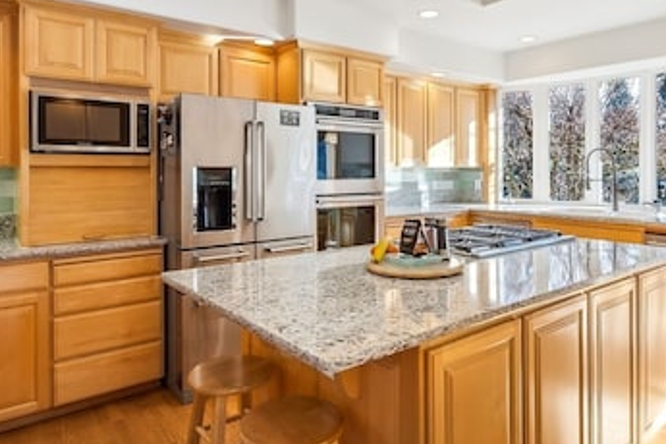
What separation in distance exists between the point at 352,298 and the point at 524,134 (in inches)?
169

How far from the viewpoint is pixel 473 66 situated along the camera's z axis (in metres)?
4.74

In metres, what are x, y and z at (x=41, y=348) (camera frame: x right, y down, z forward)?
(-1.49, 0.63, 2.82)

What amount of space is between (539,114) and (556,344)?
3.92 metres

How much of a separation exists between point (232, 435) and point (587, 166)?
13.1 ft

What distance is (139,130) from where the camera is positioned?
3.12 m

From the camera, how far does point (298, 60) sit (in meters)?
3.45

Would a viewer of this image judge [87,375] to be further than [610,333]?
Yes

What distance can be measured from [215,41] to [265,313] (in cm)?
245

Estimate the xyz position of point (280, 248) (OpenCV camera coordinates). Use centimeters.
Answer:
(-33, 15, 338)

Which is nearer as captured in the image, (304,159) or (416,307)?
(416,307)

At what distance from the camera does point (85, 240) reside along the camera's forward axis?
306 cm

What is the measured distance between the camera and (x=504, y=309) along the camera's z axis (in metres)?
1.47

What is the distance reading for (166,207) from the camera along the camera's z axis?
318cm

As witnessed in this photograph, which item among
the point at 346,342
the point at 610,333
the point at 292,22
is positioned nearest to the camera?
the point at 346,342

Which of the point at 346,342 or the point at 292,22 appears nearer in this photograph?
the point at 346,342

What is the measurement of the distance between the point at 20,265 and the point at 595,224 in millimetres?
3690

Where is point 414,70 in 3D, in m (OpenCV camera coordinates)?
(0.76, -1.41, 4.55)

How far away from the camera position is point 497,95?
535 centimetres

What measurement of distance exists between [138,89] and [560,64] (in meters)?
3.63

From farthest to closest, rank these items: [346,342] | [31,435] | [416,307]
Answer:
[31,435], [416,307], [346,342]

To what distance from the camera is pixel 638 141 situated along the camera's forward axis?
14.3 feet

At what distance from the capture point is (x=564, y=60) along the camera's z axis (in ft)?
14.6
